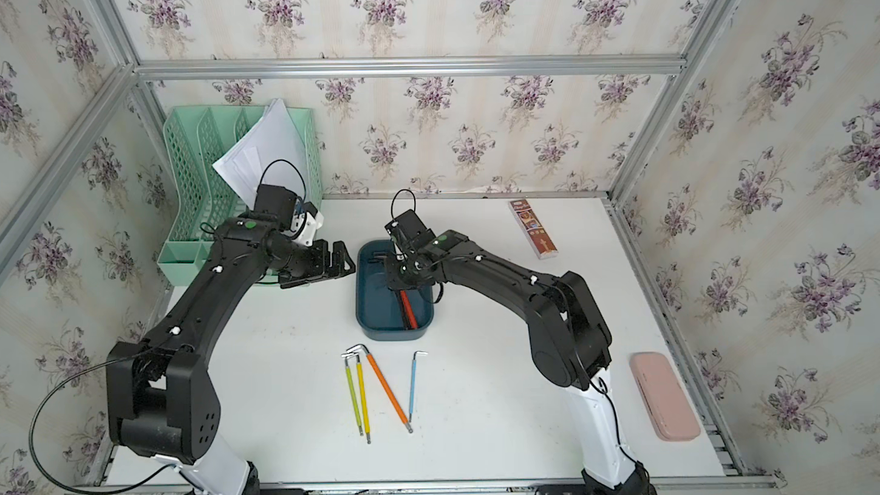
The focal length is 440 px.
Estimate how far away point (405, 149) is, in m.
1.170
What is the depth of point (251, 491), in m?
0.659
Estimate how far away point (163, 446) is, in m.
0.456
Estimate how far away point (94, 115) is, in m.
0.818
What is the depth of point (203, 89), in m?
1.021
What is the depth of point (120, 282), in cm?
95.3
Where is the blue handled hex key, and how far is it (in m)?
(413, 362), 0.925 m
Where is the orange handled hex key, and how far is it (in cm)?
(372, 361), 92.2 cm
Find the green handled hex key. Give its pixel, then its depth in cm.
(345, 358), 92.8 cm
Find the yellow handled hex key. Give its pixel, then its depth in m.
(362, 387), 0.888 m
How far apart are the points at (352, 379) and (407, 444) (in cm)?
16.4
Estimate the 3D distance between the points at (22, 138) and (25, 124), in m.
0.024
